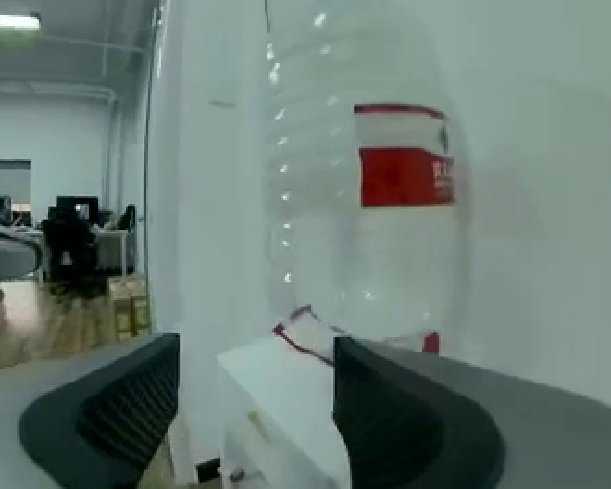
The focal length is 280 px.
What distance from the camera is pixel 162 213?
74.7 centimetres

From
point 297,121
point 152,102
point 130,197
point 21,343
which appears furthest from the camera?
point 130,197

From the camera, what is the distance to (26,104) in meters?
2.477

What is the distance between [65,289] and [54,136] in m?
2.253

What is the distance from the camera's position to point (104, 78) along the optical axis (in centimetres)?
295.0

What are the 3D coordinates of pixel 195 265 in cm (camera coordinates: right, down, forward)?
(-33.7, 7.2, 82.5)

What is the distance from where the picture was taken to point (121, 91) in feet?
10.448

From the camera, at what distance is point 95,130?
3.174 m

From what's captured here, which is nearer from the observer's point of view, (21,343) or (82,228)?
(21,343)

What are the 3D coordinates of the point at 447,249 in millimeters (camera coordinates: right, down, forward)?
(156, 8, 303)

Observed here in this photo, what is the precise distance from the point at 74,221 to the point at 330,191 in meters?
3.288

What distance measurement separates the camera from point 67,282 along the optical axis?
2828 millimetres

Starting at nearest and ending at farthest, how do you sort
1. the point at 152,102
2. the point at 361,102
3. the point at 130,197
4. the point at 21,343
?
the point at 361,102 < the point at 152,102 < the point at 21,343 < the point at 130,197

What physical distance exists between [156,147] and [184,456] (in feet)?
3.658

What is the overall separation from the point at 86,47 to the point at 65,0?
72.2 cm

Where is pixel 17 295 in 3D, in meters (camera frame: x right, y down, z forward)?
(-3.316, 0.750, 2.276)

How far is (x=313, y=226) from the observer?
301mm

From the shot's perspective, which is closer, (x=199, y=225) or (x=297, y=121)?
(x=297, y=121)

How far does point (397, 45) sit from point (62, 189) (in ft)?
14.874

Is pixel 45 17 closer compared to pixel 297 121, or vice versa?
pixel 297 121

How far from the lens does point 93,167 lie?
3.252m

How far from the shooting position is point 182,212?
0.781 metres

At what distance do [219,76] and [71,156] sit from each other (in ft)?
12.703
